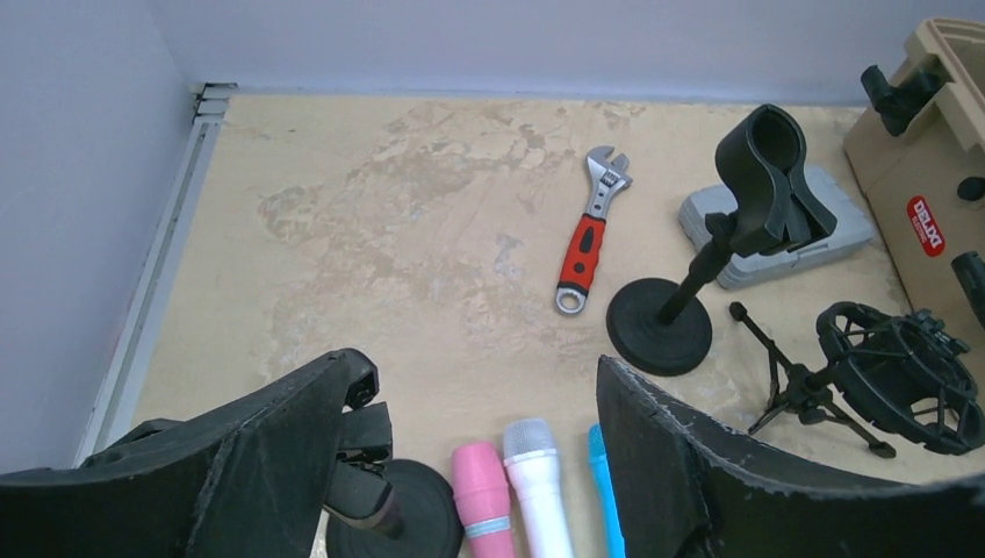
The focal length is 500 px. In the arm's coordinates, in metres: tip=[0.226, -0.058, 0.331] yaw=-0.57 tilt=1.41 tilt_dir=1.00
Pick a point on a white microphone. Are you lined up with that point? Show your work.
White microphone: at (531, 462)
Where the gripper would land if lowered vertically: (465, 509)
Offset right in the image: about 0.052 m
Offset up in the image: about 0.036 m
Image right, in the arm's axes = (cos(yaw), sin(yaw)) = (cos(-0.57), sin(-0.57)) = (0.842, -0.540)
Image up, in the arm's axes = (-sin(yaw), cos(yaw)) = (0.540, 0.842)
Move = offset right * image right + offset up * image up = 0.052 * (0.842, -0.540) + 0.036 * (0.540, 0.842) = (0.063, 0.002) m
Goal = tip + move = (0.226, -0.058) + (0.063, 0.002) = (0.289, -0.056) m
Length of the move = sqrt(0.063^2 + 0.002^2) = 0.063 m
Lined up (within 0.02 m)? 0.063 >= 0.02, so no
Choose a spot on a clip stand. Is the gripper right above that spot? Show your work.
Clip stand: at (658, 322)
Where the gripper would land if lowered vertically: (465, 509)
Offset right in the image: about 0.191 m
Offset up in the image: about 0.183 m
Image right, in the arm's axes = (cos(yaw), sin(yaw)) = (cos(-0.57), sin(-0.57)) = (0.842, -0.540)
Image up, in the arm's axes = (-sin(yaw), cos(yaw)) = (0.540, 0.842)
Move = offset right * image right + offset up * image up = 0.191 * (0.842, -0.540) + 0.183 * (0.540, 0.842) = (0.260, 0.051) m
Goal = tip + move = (0.226, -0.058) + (0.260, 0.051) = (0.486, -0.007) m
Length of the move = sqrt(0.260^2 + 0.051^2) = 0.265 m
Lined up (within 0.02 m)? 0.265 >= 0.02, so no
